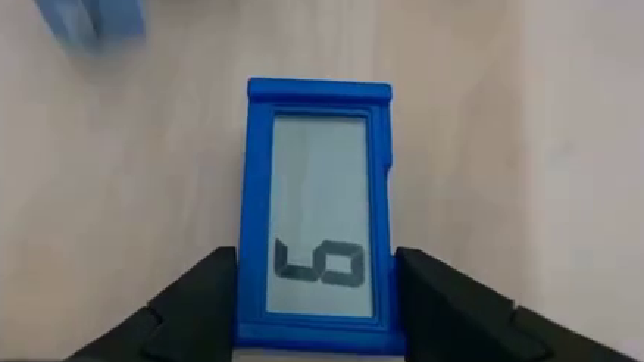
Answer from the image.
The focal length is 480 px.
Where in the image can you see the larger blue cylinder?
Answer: I can't see the larger blue cylinder here.
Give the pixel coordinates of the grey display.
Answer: (318,212)
